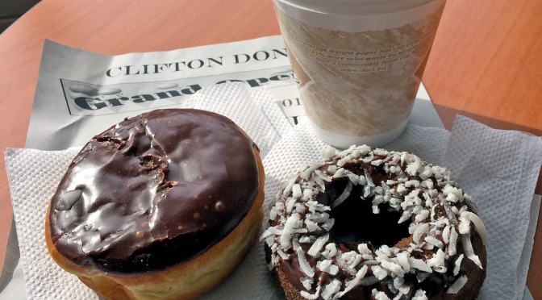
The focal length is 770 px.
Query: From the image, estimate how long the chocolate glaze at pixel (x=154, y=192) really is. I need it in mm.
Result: 90 millimetres
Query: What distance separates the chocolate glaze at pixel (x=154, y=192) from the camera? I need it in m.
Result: 0.311 metres
